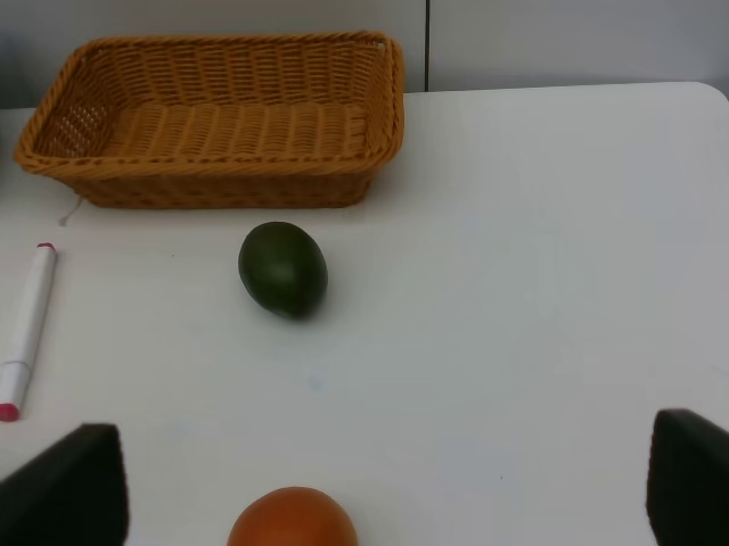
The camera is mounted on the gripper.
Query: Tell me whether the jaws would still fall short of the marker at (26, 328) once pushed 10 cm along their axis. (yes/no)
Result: Yes
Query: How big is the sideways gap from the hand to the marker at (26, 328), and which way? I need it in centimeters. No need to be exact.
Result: 24 cm left
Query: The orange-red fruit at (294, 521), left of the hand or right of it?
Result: Left
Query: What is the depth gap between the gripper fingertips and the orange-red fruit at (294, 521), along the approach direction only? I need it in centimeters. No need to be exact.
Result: ~17 cm
